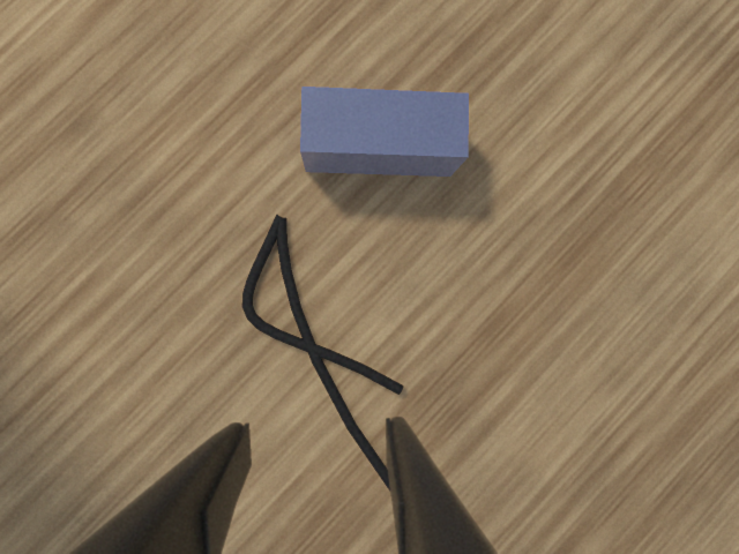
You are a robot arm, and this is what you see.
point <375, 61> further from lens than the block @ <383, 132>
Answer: Yes
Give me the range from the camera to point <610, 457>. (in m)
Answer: 0.276
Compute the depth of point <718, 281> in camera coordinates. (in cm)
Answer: 28.4
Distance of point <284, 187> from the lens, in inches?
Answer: 10.7
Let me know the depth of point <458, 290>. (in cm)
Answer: 27.5
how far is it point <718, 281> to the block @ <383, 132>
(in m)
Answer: 0.206
